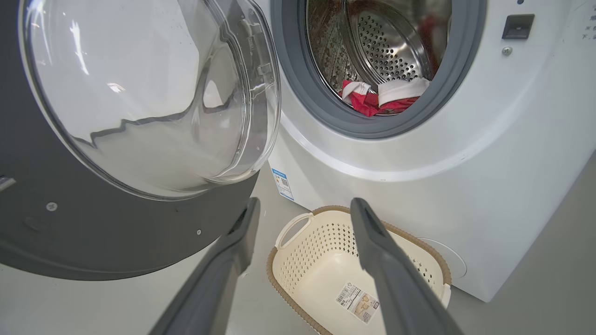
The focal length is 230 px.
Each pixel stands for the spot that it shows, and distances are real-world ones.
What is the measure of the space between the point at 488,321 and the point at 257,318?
0.453m

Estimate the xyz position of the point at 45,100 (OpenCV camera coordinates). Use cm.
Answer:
(-20.2, -5.7, 17.3)

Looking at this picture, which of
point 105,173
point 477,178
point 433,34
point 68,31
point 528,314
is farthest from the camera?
point 433,34

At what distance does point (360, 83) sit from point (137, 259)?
1.481 ft

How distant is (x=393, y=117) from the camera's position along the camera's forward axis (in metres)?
0.363

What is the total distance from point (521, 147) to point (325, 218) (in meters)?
0.374

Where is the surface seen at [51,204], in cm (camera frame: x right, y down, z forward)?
(-20.7, 2.9, 18.5)

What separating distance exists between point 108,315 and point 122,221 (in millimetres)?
521

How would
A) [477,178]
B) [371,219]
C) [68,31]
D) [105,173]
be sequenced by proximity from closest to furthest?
[371,219] → [68,31] → [105,173] → [477,178]

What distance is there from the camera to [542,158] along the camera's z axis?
0.241 metres

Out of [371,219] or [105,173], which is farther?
[105,173]

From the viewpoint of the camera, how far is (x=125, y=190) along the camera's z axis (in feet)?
0.770

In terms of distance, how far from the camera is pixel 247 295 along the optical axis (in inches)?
21.24

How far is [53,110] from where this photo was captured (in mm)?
178

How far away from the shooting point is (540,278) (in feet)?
1.470

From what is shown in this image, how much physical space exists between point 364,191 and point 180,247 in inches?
13.66

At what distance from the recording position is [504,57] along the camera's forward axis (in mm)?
232

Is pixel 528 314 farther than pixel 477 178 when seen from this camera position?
Yes

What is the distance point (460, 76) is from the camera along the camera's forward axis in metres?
0.272

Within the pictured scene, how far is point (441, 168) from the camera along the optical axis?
1.098ft

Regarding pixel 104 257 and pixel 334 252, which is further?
pixel 334 252

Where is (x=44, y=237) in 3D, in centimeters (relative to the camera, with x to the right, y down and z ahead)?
(-21.3, 5.6, 18.2)

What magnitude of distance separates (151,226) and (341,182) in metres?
0.370
